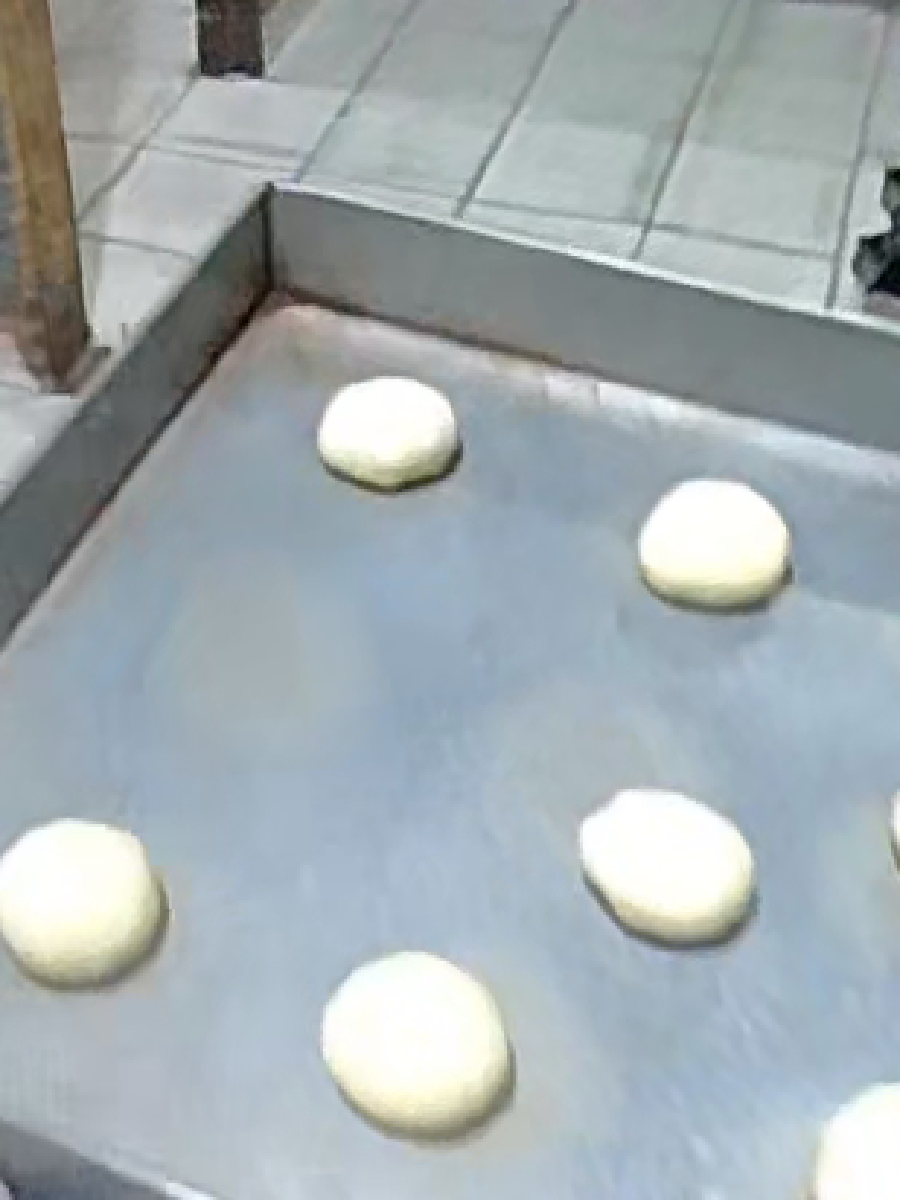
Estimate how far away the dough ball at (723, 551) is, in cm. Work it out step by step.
Edges: (635, 543), (792, 543)
Real size ~ 6.3 cm
Apparent size = 792 - 635 = 157 px
Focal length ~ 1620 px
Distance from the camera = focal length * real size / apparent size = 1620 * 6.3 / 157 = 65.0 cm
